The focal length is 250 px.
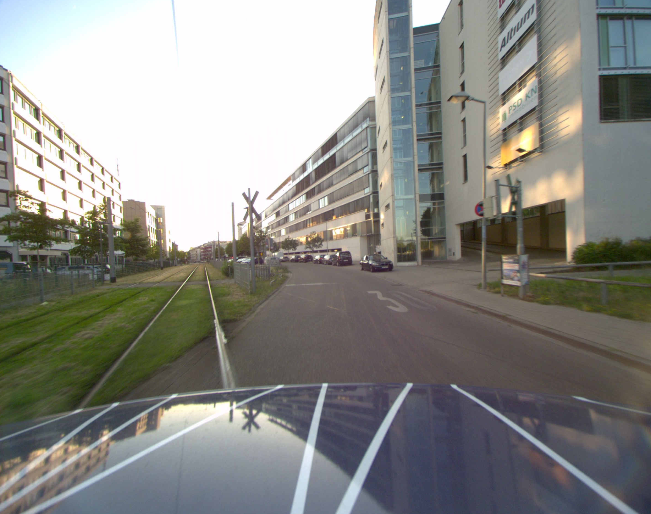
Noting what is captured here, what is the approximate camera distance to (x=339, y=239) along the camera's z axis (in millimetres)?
46202

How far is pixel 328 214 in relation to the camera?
2009 inches

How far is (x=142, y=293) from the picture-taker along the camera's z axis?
43.7 feet

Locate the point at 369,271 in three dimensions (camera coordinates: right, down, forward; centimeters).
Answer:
(384, 130, 2179)

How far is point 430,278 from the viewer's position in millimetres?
14342

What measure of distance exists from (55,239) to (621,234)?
1266 inches

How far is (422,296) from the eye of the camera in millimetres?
9753

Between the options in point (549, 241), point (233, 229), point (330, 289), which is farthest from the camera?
point (549, 241)

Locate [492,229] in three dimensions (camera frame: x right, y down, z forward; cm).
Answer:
(2195, -361, 3290)

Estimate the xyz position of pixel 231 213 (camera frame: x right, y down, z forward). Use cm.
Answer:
(-851, -397, 2273)

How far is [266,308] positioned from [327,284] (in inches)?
260

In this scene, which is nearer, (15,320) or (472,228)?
(15,320)

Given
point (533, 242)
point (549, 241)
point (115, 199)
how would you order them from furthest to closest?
point (115, 199)
point (533, 242)
point (549, 241)

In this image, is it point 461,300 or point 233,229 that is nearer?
point 461,300

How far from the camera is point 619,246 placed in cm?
1024

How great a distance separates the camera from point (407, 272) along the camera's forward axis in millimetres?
19114

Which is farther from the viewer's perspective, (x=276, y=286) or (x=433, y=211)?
(x=433, y=211)

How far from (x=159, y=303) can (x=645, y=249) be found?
19621mm

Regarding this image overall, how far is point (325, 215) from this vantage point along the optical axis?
5087 centimetres

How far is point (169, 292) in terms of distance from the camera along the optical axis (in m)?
13.1

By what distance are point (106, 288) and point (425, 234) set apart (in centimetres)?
3164

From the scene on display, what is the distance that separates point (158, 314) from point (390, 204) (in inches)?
840

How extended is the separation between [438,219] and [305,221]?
37655mm
